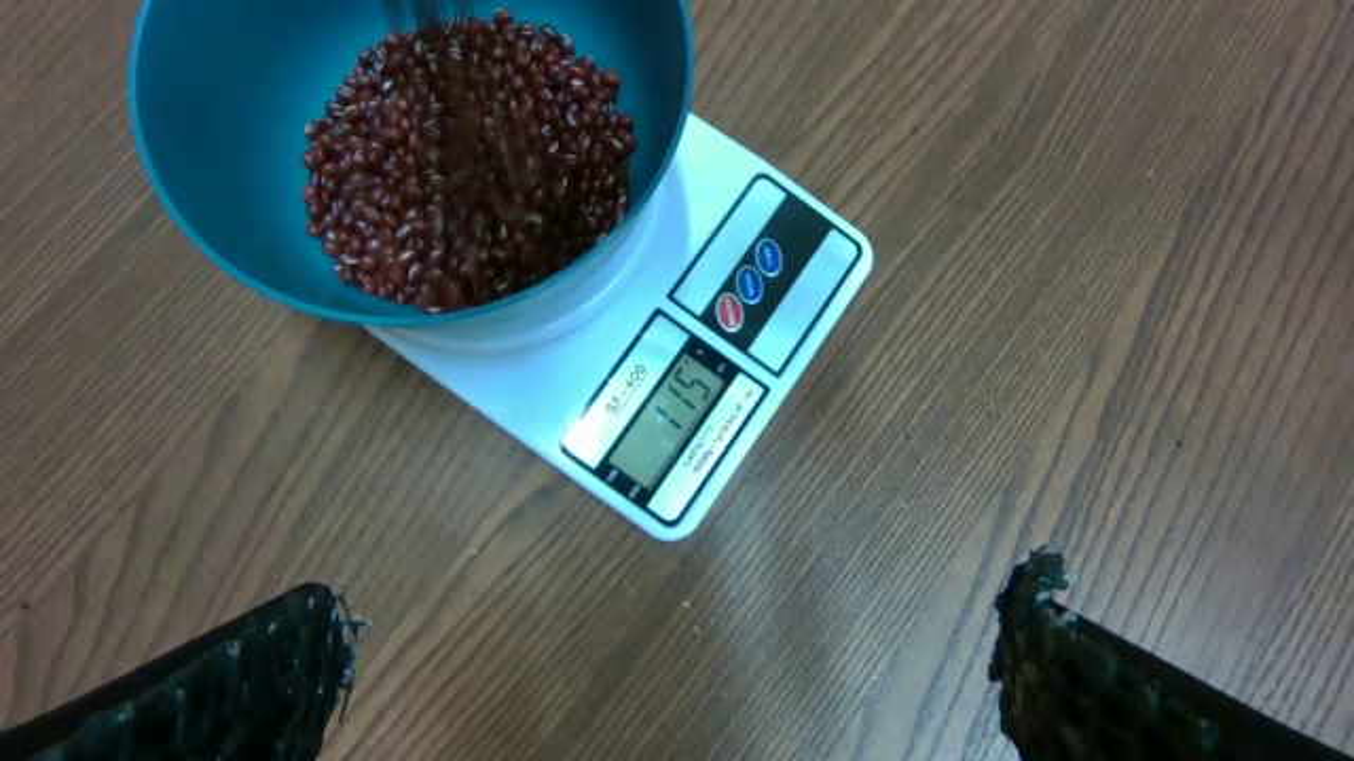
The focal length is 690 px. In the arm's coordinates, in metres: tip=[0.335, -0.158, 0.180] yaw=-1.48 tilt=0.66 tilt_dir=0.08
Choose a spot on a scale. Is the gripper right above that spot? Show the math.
Scale: pixel (631, 370)
Where the gripper would land: (673, 560)
Error right in the picture ~ -0.017 m
Error up in the picture ~ 0.073 m
Picture right, in the arm's axes = (cos(yaw), sin(yaw)) = (cos(-1.48), sin(-1.48)) = (0.091, -0.996)
Picture up, in the arm's axes = (-sin(yaw), cos(yaw)) = (0.996, 0.091)
Move = error right * picture right + error up * picture up = -0.017 * (0.091, -0.996) + 0.073 * (0.996, 0.091) = (0.071, 0.024) m
Target = tip + move = (0.335, -0.158) + (0.071, 0.024) = (0.406, -0.134) m
Length of the move = sqrt(0.071**2 + 0.024**2) = 0.075 m
Lined up (within 0.02 m)? 0.075 >= 0.02, so no
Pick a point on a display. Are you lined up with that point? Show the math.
Display: pixel (688, 390)
Where the gripper would land: (673, 560)
Error right in the picture ~ 0.005 m
Error up in the picture ~ 0.067 m
Picture right, in the arm's axes = (cos(yaw), sin(yaw)) = (cos(-1.48), sin(-1.48)) = (0.091, -0.996)
Picture up, in the arm's axes = (-sin(yaw), cos(yaw)) = (0.996, 0.091)
Move = error right * picture right + error up * picture up = 0.005 * (0.091, -0.996) + 0.067 * (0.996, 0.091) = (0.067, 0.001) m
Target = tip + move = (0.335, -0.158) + (0.067, 0.001) = (0.402, -0.157) m
Length of the move = sqrt(0.067**2 + 0.001**2) = 0.067 m
Lined up (within 0.02 m)? 0.067 >= 0.02, so no
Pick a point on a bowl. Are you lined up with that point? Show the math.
Bowl: pixel (242, 62)
Where the gripper would land: (673, 560)
Error right in the picture ~ -0.150 m
Error up in the picture ~ 0.166 m
Picture right, in the arm's axes = (cos(yaw), sin(yaw)) = (cos(-1.48), sin(-1.48)) = (0.091, -0.996)
Picture up, in the arm's axes = (-sin(yaw), cos(yaw)) = (0.996, 0.091)
Move = error right * picture right + error up * picture up = -0.150 * (0.091, -0.996) + 0.166 * (0.996, 0.091) = (0.152, 0.165) m
Target = tip + move = (0.335, -0.158) + (0.152, 0.165) = (0.487, 0.007) m
Length of the move = sqrt(0.152**2 + 0.165**2) = 0.224 m
Lined up (within 0.02 m)? 0.224 >= 0.02, so no
